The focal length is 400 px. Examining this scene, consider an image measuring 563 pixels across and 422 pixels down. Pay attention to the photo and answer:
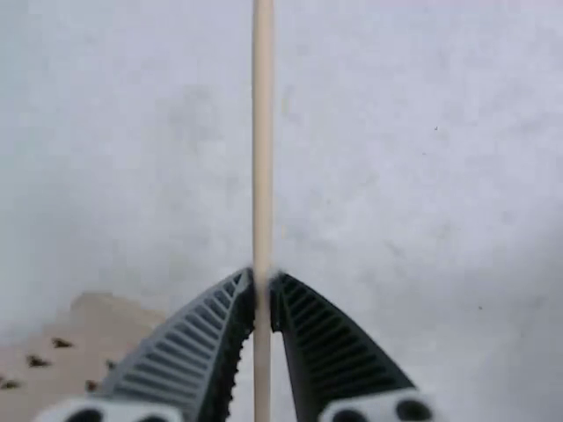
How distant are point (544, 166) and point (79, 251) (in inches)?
10.18

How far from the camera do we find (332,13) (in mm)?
187

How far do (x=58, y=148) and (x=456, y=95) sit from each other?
0.210 meters

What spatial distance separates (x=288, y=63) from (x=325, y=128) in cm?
3.7

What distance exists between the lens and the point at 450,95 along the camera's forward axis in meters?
0.193

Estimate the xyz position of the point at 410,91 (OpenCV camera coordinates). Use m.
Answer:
(0.067, -0.055, 0.195)

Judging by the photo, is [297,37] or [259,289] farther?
[297,37]

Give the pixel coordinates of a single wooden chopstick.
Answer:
[262,132]

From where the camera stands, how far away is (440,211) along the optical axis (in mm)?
210

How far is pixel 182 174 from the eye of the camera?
221 mm

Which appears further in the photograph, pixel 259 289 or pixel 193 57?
pixel 193 57

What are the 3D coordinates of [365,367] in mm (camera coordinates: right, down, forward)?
(22, 38, 95)

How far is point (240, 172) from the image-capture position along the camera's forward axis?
0.711 ft

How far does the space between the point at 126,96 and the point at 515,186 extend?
8.06 inches

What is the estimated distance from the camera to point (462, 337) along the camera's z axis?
0.227 metres

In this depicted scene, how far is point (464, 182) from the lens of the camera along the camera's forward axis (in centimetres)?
20.4

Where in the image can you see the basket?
(80, 344)

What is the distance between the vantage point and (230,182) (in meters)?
0.219
